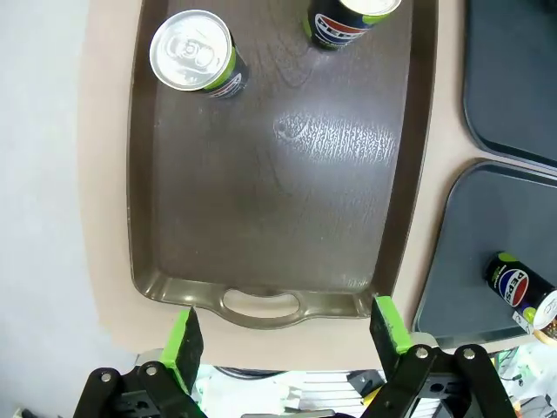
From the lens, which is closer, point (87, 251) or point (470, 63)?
point (470, 63)

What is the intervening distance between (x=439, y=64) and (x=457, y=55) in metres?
0.028

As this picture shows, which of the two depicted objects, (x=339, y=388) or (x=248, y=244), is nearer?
(x=248, y=244)

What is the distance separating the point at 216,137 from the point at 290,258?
5.86 inches

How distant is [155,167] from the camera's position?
0.306 metres

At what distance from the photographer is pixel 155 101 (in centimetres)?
28.5

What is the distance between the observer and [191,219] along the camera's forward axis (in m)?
0.323

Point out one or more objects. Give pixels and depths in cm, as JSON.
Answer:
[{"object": "brown tray", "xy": [262, 308], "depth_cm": 34.7}]

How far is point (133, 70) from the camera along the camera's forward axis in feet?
0.830

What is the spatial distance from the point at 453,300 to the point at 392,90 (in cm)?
28.0

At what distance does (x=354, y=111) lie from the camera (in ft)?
0.963

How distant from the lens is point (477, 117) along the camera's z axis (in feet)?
0.971

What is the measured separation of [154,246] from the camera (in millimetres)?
332

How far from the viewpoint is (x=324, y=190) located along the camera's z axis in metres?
0.316

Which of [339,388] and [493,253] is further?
[339,388]

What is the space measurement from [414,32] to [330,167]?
6.76 inches

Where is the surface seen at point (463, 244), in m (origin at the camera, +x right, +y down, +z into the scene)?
(0.229, 0.038, 0.342)

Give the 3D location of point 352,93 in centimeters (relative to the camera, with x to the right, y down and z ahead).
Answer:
(7.2, -11.7, 28.8)
